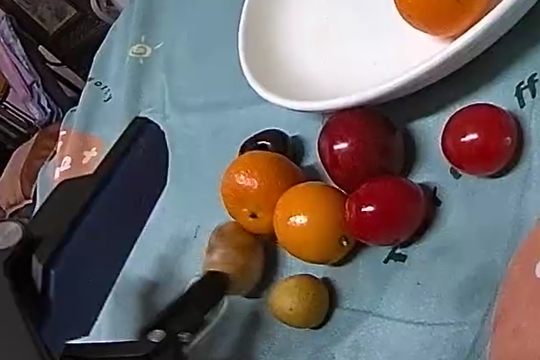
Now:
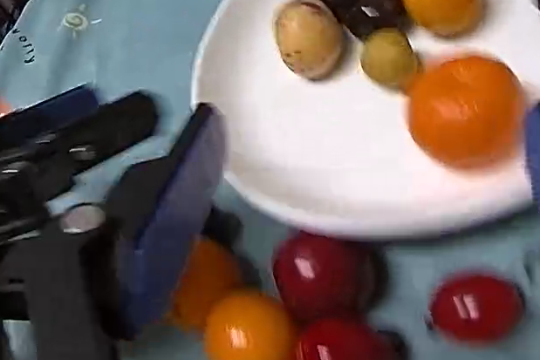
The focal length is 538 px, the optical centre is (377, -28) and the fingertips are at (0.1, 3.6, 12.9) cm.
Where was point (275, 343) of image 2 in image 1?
[329, 216]
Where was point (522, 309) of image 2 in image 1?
[517, 129]
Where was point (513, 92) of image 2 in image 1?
out of view
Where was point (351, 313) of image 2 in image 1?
[387, 175]
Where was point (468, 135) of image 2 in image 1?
[441, 1]
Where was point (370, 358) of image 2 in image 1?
[406, 205]
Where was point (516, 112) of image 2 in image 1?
out of view
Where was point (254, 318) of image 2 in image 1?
[310, 202]
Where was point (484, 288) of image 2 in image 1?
[477, 114]
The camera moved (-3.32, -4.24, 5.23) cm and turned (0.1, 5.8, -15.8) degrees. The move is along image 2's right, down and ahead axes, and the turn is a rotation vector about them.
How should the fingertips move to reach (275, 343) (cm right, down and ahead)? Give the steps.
Same point in image 1: (329, 216)
Lens distortion: too large to triangulate
Depth by eye ≈ 15.3 cm
Right of the camera ≈ -3.6 cm
Down from the camera ≈ 13.0 cm
From the fingertips = (right, down, depth) − fingertips = (-3.6, 13.0, 15.3) − (0.1, 3.6, 12.9) = (-3.7, 9.4, 2.4) cm
Would closing now pinch that exact spot? no
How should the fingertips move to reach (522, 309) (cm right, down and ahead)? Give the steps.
Same point in image 1: (517, 129)
Lens distortion: too large to triangulate
Depth by eye ≈ 14.8 cm
Right of the camera ≈ 4.8 cm
Down from the camera ≈ 11.2 cm
From the fingertips = (right, down, depth) − fingertips = (4.8, 11.2, 14.8) − (0.1, 3.6, 12.9) = (4.7, 7.6, 1.9) cm
Would closing now pinch that exact spot? no
